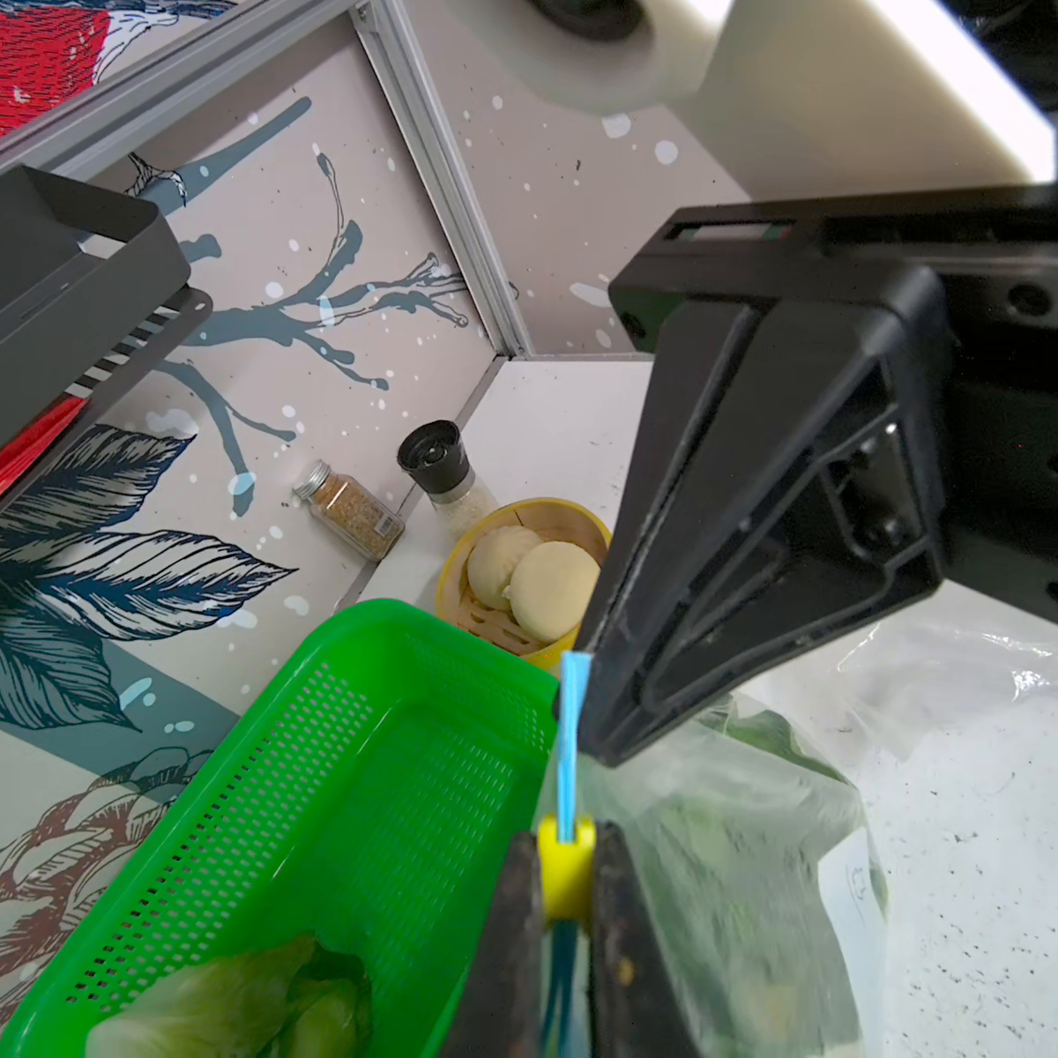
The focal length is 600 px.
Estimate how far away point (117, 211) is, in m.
0.351
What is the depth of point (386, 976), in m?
0.403
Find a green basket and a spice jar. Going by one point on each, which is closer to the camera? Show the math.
Green basket: pixel (341, 828), depth ≈ 47.8 cm
Spice jar: pixel (347, 509), depth ≈ 63.2 cm
Comparison: 47.8 < 63.2
Closer to the camera: green basket
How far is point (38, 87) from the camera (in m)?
0.418
